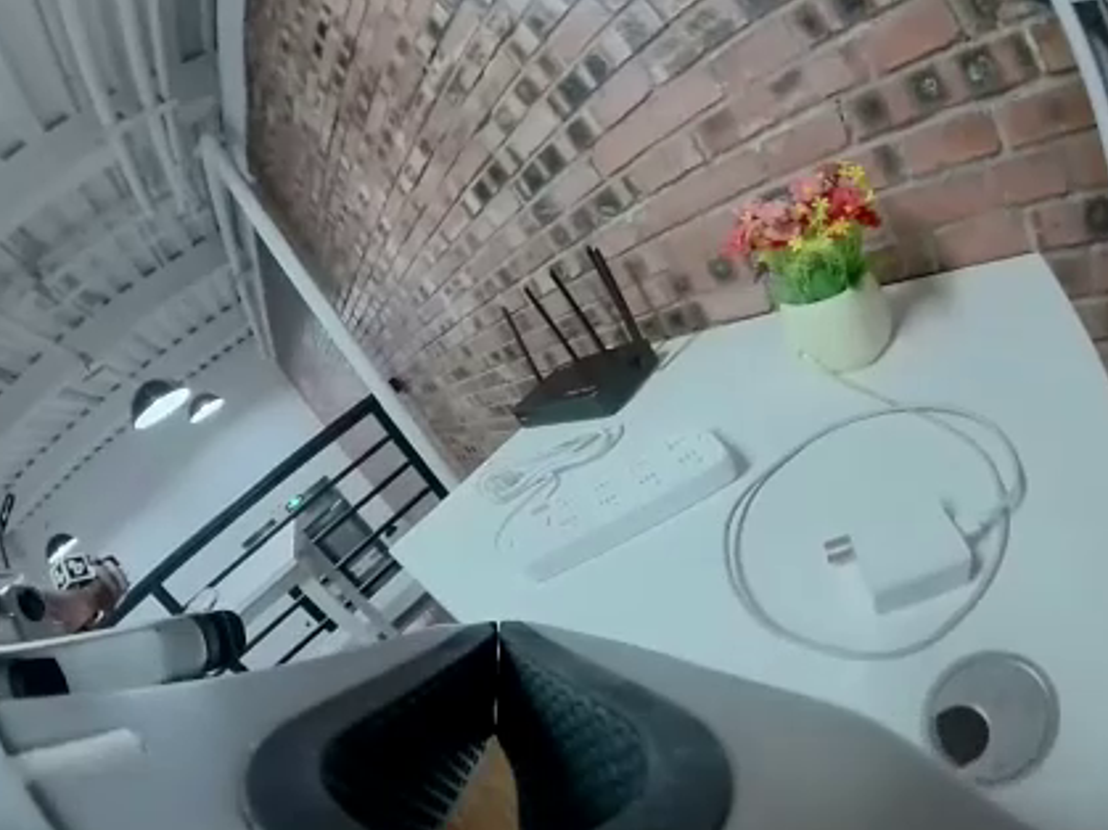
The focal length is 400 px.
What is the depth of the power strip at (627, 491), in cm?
37.8
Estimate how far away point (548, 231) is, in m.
0.734
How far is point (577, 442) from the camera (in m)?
0.546
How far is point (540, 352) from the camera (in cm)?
101.2
